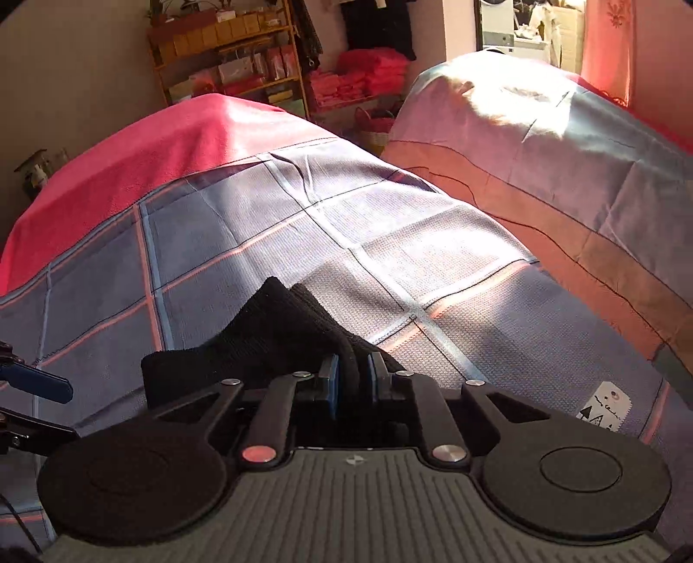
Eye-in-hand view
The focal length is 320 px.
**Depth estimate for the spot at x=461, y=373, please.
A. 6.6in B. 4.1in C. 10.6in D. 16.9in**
A

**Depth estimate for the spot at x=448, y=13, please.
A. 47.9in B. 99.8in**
A

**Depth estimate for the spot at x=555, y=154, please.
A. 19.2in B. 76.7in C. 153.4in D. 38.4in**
A

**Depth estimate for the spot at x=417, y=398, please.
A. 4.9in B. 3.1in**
B

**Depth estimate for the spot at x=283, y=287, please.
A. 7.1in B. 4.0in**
A

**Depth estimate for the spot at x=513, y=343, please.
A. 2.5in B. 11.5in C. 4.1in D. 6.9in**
D

